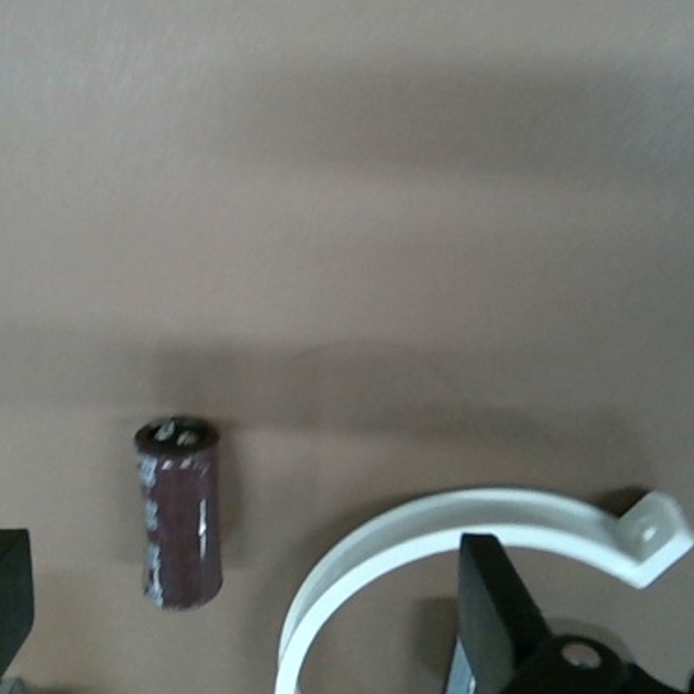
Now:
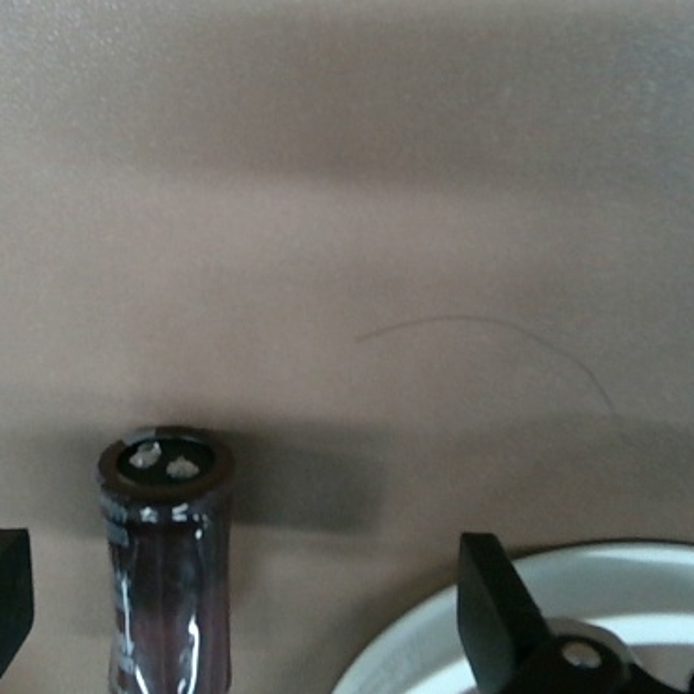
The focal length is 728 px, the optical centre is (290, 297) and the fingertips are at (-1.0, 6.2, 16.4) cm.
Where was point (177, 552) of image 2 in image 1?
[185, 488]
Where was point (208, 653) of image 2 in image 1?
[207, 557]
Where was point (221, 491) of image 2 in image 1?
[212, 449]
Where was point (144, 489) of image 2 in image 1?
[164, 450]
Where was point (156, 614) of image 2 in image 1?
[173, 529]
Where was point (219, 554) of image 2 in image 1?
[212, 492]
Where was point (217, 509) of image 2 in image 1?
[209, 462]
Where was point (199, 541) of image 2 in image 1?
[199, 481]
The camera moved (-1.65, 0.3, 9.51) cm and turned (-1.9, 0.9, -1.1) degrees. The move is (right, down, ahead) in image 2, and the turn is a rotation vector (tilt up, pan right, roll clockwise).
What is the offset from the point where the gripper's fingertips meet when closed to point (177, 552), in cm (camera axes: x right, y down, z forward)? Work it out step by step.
Match in image 1: (185, 488)
Lens distortion: small
Corrected for the turn = (185, 488) rotated by (1.9, -0.9, 1.1) degrees = (171, 461)
Shift in y = 461 − 552 = -91 px
Pixels from centre = 461 − 297 = 164 px
Depth = (focal length × move down − pixels from centre × move ahead) ÷ shift = (728 × 0.3 − 164 × 9.51) ÷ (-91) = (218.4 − 1559.64) ÷ (-91) = -1341.24 ÷ (-91) = 14.7 cm
Right of the camera = (x − centre x) × depth ÷ focal length = (177 − 290) × 14.7 ÷ 728 = -2.3 cm
Down from the camera = (y − centre y) × depth ÷ focal length = (552 − 297) × 14.7 ÷ 728 = 5.1 cm
From the fingertips = (right, down, depth) − fingertips = (-2.3, 5.1, 14.7) − (-1.0, 6.2, 16.4) = (-1.3, -1.1, -1.7) cm
Between the fingers? maybe
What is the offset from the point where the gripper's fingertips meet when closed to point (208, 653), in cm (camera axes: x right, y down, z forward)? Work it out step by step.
Match in image 1: (207, 557)
Lens distortion: small
Corrected for the turn = (207, 557) rotated by (1.9, -0.9, 1.1) degrees = (192, 529)
Shift in y = 529 − 653 = -124 px
Pixels from centre = 529 − 297 = 232 px
Depth = (focal length × move down − pixels from centre × move ahead) ÷ shift = (728 × 0.3 − 232 × 9.51) ÷ (-124) = (218.4 − 2206.32) ÷ (-124) = -1987.92 ÷ (-124) = 16.0 cm
Right of the camera = (x − centre x) × depth ÷ focal length = (208 − 290) × 16.0 ÷ 728 = -1.8 cm
Down from the camera = (y − centre y) × depth ÷ focal length = (653 − 297) × 16.0 ÷ 728 = 7.8 cm
From the fingertips = (right, down, depth) − fingertips = (-1.8, 7.8, 16.0) − (-1.0, 6.2, 16.4) = (-0.8, 1.6, -0.4) cm
Between the fingers? maybe
